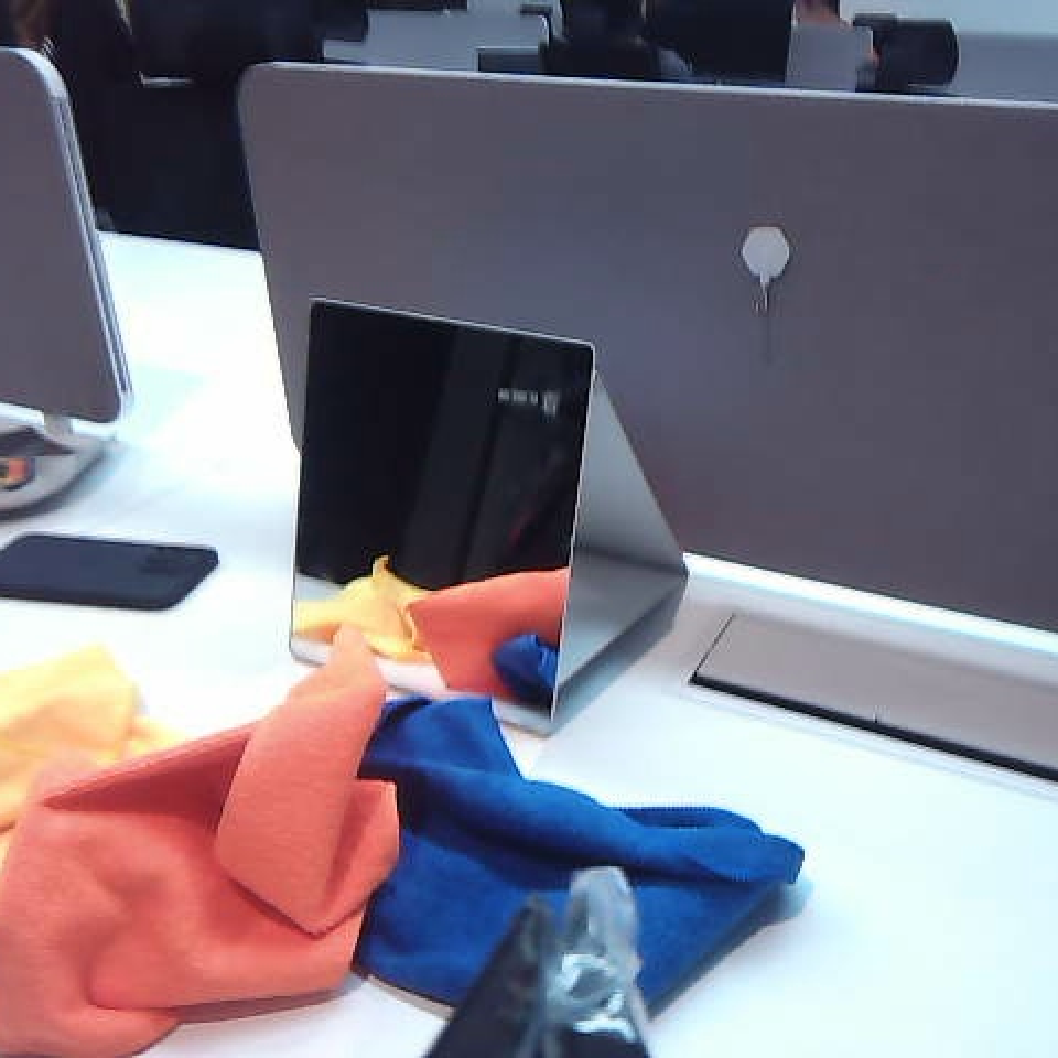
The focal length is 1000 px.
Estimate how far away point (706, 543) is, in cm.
75.4
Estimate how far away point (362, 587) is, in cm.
64.7
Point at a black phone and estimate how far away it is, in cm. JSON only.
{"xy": [131, 574], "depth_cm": 73.9}
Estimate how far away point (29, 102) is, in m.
0.819
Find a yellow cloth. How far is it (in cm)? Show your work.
Position in the image: (371, 605)
Endpoints: (294, 608), (406, 608)
Apparent size = 406 - 294 = 112 px
True size ≈ 7.7 cm
Distance from the camera = focal length × true size / apparent size = 1000 × 7.7 / 112 = 68.8 cm
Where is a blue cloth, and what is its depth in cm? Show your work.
Position in the image: (523, 660)
Endpoints: (525, 635), (525, 702)
Apparent size = 702 - 635 = 67 px
True size ≈ 4.4 cm
Distance from the camera = focal length × true size / apparent size = 1000 × 4.4 / 67 = 65.7 cm
